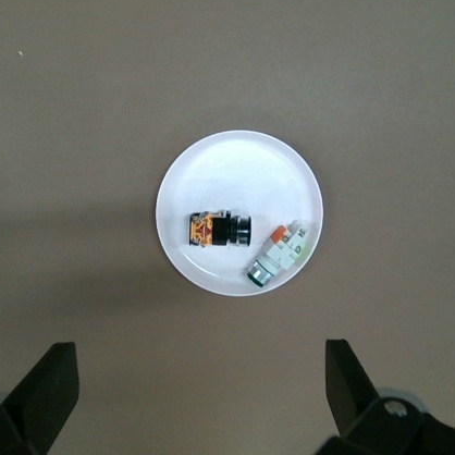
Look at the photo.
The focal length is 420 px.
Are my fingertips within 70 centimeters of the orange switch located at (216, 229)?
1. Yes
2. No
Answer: 1.
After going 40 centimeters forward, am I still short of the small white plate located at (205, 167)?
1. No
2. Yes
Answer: 1.
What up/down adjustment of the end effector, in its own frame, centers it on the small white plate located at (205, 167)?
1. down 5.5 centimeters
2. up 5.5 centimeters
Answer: 2.
